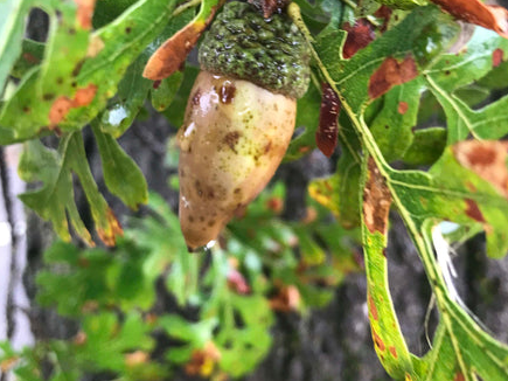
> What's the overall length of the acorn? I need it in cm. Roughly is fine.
4cm
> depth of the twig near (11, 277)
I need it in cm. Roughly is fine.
27cm
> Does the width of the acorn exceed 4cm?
No
